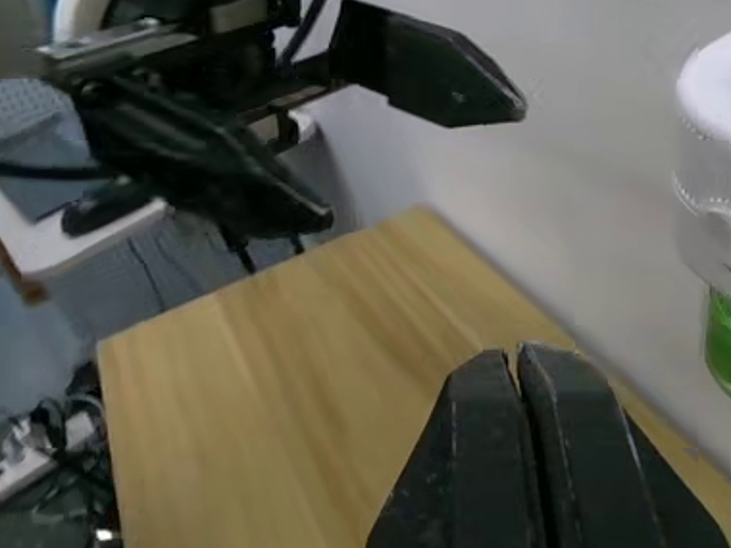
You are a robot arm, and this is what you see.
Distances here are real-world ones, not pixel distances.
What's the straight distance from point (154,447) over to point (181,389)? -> About 6 centimeters
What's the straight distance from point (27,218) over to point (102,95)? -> About 85 centimeters
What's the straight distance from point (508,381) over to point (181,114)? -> About 13 centimeters
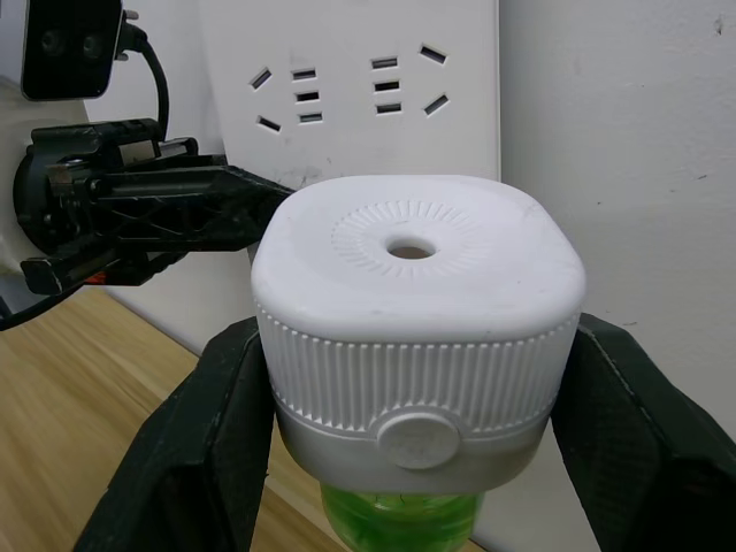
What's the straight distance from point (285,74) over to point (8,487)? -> About 40 centimeters
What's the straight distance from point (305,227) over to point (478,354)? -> About 4 centimeters
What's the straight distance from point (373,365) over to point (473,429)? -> About 2 centimeters
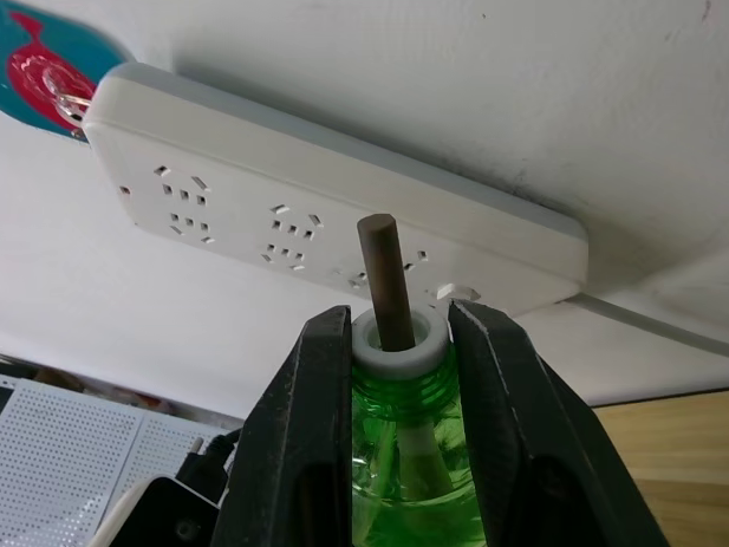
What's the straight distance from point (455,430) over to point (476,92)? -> About 10 centimeters
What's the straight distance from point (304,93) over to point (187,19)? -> About 4 centimeters
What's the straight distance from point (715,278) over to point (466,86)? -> About 13 centimeters
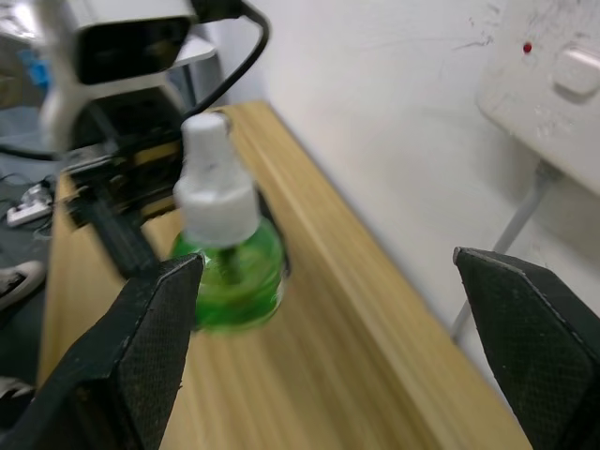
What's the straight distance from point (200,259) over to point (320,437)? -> About 18 centimeters
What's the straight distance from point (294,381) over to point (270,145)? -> About 32 centimeters
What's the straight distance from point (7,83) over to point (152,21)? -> About 13 centimeters
